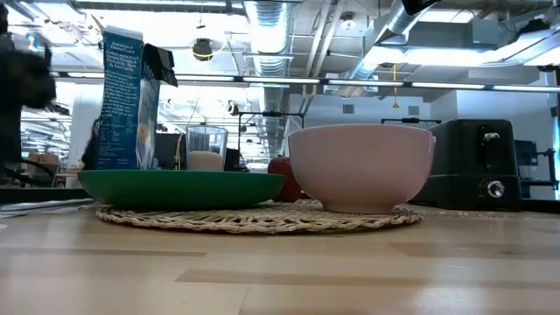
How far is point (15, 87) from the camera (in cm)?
30.2
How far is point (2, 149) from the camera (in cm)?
29.2
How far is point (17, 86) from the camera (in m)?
0.30
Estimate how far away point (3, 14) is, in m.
0.51
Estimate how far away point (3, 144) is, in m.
0.29
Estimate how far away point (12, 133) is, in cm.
30.2
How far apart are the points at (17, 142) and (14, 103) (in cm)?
4.1
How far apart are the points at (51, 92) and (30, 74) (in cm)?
9.1
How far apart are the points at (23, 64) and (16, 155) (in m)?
0.10
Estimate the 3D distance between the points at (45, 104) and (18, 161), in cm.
10.6
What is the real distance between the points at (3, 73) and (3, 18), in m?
0.36
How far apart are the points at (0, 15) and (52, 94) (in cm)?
29.5
